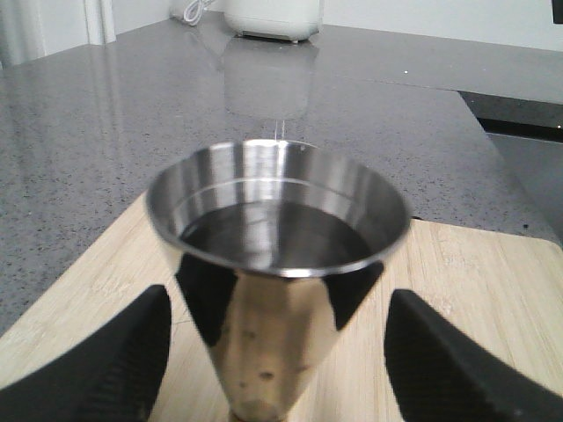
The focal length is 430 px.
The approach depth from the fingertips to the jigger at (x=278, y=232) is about 1.8 centimeters.
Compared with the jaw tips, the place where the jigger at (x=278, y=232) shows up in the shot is higher.
